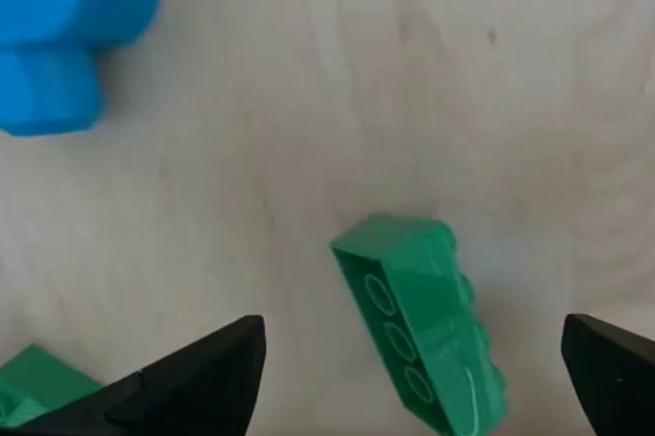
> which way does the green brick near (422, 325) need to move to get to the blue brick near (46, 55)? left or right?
Left
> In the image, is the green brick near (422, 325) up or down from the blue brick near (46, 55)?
Down
